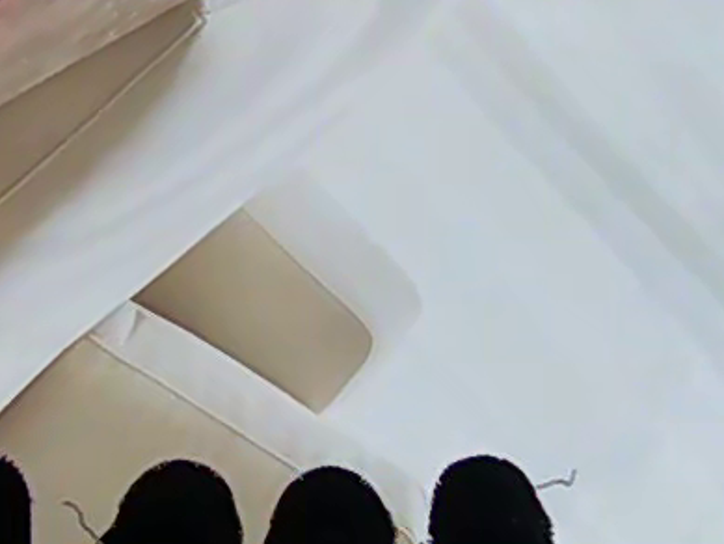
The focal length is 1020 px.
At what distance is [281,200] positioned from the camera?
0.615 metres

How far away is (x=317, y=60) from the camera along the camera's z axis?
0.657 meters

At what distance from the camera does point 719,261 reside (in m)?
0.746

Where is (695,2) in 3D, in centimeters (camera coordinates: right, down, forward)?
(26.1, -21.1, 81.8)

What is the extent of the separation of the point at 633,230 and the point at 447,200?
0.482 feet

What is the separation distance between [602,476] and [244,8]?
371 millimetres

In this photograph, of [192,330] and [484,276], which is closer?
[192,330]

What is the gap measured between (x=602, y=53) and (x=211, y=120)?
31.2 centimetres

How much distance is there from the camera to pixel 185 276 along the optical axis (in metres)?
0.574

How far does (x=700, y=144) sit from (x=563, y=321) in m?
0.203

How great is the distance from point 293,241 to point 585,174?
23.0cm

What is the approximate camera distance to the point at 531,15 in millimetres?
741

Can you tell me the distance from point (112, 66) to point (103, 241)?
108 mm

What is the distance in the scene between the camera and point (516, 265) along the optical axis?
67.1 cm

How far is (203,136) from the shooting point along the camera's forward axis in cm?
60.4

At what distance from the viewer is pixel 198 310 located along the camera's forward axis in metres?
0.572

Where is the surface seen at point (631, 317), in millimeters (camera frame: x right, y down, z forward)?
(183, 32, 698)

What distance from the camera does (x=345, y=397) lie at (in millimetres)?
589

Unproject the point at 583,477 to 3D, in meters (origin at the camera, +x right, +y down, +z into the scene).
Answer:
(0.139, 0.130, 0.641)
